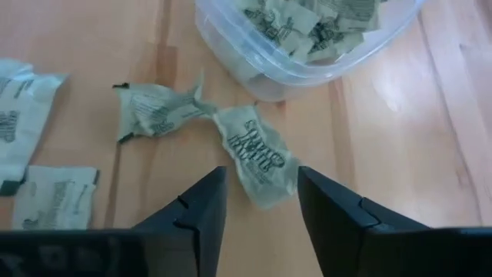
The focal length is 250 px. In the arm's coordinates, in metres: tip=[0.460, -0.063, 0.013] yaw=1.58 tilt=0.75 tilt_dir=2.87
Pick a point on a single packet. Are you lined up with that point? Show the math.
Single packet: at (258, 157)
Going straight down, the gripper lands at: (258, 185)
Offset right in the image: about 0.000 m
Offset up in the image: about 0.014 m
Image right, in the arm's axes = (cos(yaw), sin(yaw)) = (cos(1.58), sin(1.58)) = (-0.009, 1.000)
Image up, in the arm's axes = (-sin(yaw), cos(yaw)) = (-1.000, -0.009)
Move = offset right * image right + offset up * image up = 0.000 * (-0.009, 1.000) + 0.014 * (-1.000, -0.009) = (-0.014, 0.000) m
New position = tip + move = (0.460, -0.063) + (-0.014, 0.000) = (0.446, -0.063) m
Length of the move = sqrt((-0.014)^2 + 0.000^2) = 0.014 m
Lined up (within 0.02 m)? 0.014 < 0.02, so yes
